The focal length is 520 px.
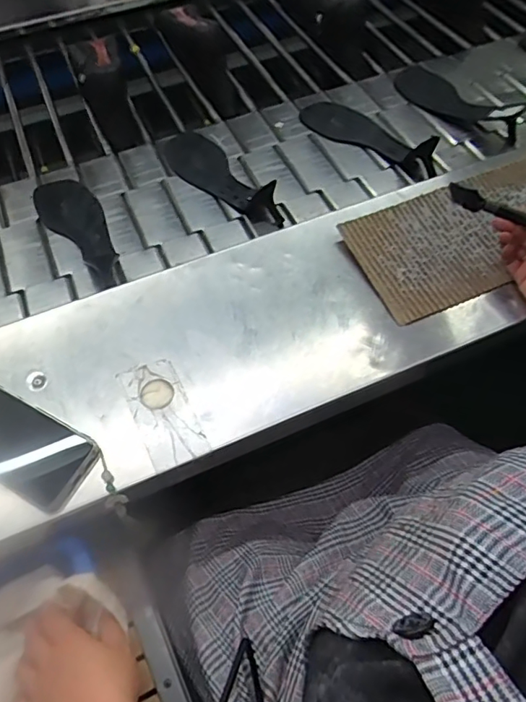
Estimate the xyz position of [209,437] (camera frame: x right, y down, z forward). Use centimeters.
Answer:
(-5.6, 9.0, 54.5)

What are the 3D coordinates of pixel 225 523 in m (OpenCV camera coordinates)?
(-0.049, 0.220, 0.668)

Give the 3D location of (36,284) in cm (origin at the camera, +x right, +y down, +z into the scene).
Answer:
(-31.1, -9.2, 70.6)

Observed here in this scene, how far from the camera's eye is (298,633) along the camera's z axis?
0.50m

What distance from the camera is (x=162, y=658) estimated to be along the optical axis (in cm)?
58.0

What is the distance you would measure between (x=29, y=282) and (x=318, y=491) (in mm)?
495

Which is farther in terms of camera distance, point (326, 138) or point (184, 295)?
point (326, 138)

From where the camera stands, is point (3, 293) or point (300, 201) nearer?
point (3, 293)

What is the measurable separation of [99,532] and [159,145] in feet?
1.97

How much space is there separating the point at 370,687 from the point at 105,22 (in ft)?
4.05

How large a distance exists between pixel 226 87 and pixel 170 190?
0.875 feet

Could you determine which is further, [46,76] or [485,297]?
[46,76]

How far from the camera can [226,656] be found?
1.702 ft

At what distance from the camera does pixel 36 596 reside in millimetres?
525

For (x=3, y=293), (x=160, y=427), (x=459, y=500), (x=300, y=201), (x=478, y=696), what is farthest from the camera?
(x=300, y=201)

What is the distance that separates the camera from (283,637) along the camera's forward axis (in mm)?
501

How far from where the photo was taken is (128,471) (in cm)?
52.3

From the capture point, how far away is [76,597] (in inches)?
18.89

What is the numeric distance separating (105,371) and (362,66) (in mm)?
767

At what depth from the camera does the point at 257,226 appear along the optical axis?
0.77 meters

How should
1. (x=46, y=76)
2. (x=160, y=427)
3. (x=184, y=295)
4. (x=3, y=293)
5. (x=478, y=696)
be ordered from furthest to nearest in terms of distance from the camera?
(x=46, y=76) → (x=3, y=293) → (x=184, y=295) → (x=160, y=427) → (x=478, y=696)

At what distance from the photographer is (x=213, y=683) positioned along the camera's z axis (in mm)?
506

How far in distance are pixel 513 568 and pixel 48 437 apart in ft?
1.49
